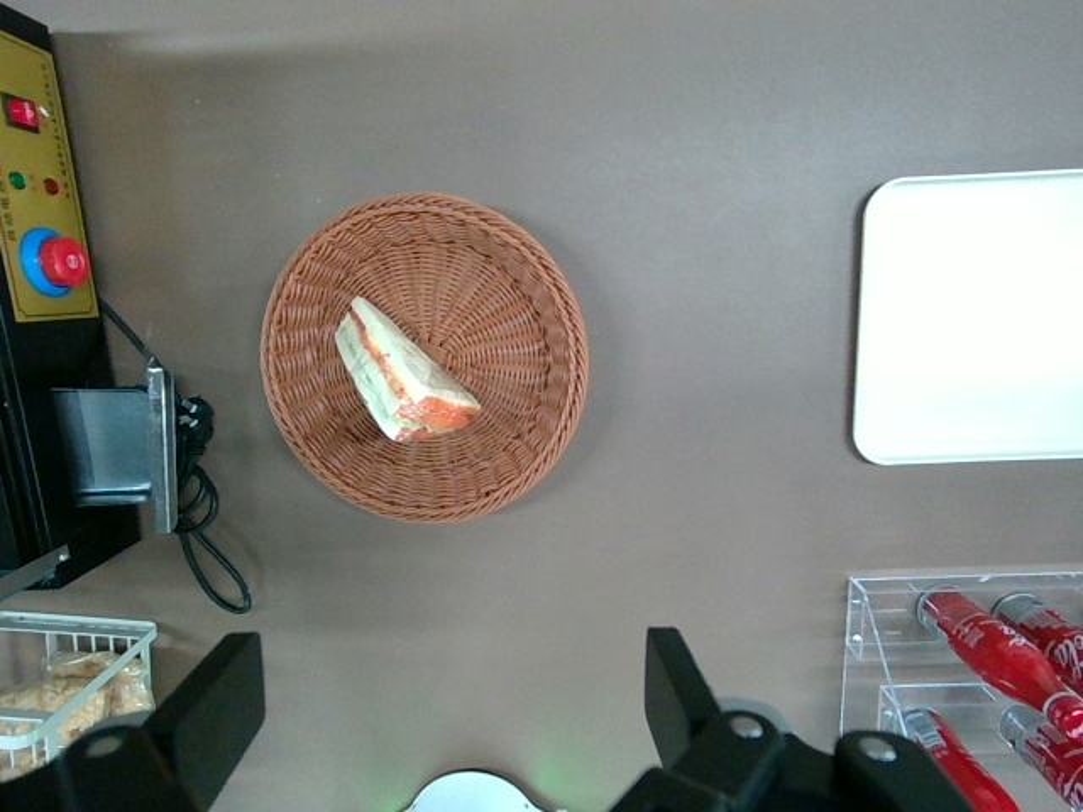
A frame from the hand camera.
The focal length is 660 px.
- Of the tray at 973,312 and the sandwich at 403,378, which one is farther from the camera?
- I think the tray.
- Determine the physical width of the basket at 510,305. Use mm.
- 292 mm wide.
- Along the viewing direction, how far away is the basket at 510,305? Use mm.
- It's about 611 mm away.
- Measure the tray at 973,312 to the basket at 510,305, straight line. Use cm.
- About 43.3 cm apart.
